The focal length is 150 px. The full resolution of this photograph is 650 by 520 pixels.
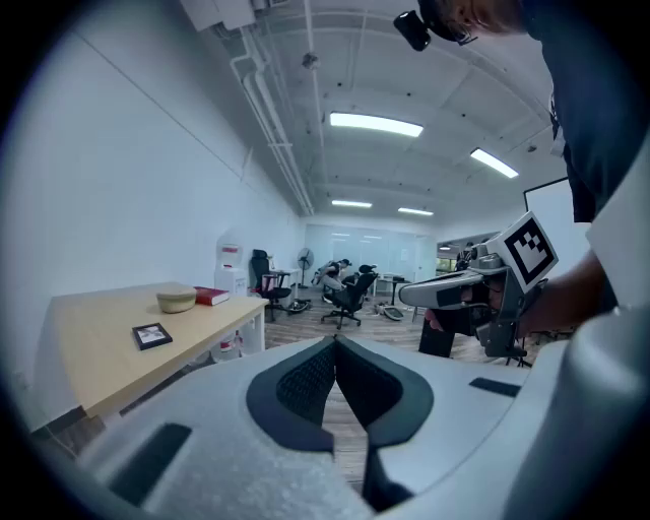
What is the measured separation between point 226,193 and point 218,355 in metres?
1.88

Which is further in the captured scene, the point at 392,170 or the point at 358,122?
the point at 392,170

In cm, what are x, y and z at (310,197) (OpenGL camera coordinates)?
(-61.0, 194.8, -445.0)

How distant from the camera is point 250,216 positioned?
2.33 m

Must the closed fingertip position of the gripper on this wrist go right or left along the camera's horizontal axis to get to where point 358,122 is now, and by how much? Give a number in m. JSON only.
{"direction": "right", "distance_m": 0.333}

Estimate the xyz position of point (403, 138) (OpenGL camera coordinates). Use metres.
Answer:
(1.604, 2.692, -2.638)

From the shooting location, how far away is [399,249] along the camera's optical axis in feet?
17.33

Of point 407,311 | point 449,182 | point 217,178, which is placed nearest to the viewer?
point 217,178

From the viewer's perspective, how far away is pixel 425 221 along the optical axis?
5.25 meters

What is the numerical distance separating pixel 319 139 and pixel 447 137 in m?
2.85

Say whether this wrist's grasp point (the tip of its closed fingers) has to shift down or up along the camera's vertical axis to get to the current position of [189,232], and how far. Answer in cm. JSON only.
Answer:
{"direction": "up", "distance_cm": 34.2}

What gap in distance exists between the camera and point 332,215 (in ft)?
17.95

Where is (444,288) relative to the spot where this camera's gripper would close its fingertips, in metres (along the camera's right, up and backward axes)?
(0.123, 0.022, -0.041)

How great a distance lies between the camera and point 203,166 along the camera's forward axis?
118.8cm

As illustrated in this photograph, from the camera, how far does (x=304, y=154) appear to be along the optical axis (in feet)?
10.03

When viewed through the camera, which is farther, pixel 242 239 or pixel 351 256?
pixel 351 256

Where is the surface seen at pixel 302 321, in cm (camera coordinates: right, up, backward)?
(-47.7, -102.2, -247.8)

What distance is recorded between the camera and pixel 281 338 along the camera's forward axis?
182.7 cm

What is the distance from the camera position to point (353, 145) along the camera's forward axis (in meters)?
3.09

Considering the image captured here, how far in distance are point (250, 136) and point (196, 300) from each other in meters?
2.52

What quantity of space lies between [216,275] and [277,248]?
85.59 inches

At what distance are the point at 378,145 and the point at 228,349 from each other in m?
4.49

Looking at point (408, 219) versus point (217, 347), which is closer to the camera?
point (217, 347)

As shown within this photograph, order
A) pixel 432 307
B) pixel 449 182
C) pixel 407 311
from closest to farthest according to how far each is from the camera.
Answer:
pixel 432 307 → pixel 407 311 → pixel 449 182

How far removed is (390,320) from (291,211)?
4052 millimetres

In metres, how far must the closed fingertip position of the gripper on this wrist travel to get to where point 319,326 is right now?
2.42

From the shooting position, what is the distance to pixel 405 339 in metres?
2.00
